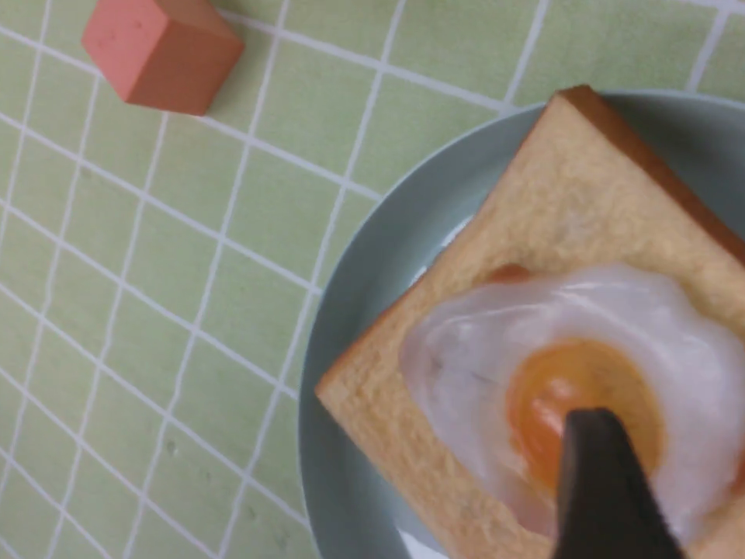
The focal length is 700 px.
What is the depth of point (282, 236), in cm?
25.9
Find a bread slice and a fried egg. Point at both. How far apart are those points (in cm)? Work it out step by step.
Bread slice: pixel (588, 204), depth ≈ 16.6 cm
Fried egg: pixel (536, 348), depth ≈ 16.9 cm
Gap in the image plane ≈ 3.6 cm
Depth gap = 16.9 − 16.6 = 0.3 cm
Distance = √(gap in the image plane² + depth gap²) = √(3.6² + 0.3²) = 3.6 cm
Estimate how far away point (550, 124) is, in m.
0.17
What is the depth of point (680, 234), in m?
0.16
